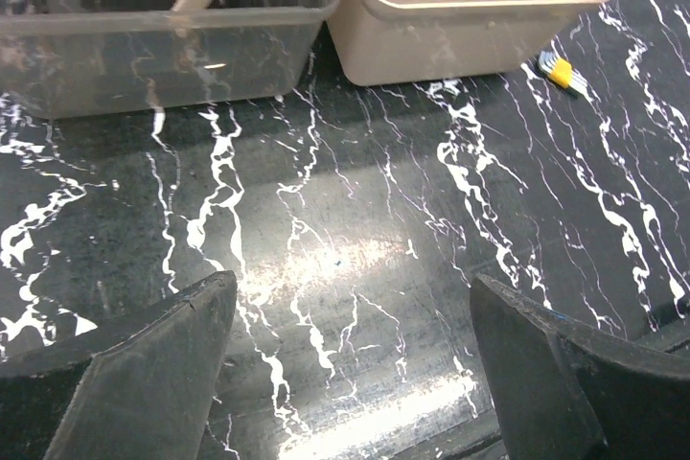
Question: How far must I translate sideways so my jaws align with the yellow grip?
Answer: right: 21.4cm

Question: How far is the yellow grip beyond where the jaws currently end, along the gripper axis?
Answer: 31.9cm

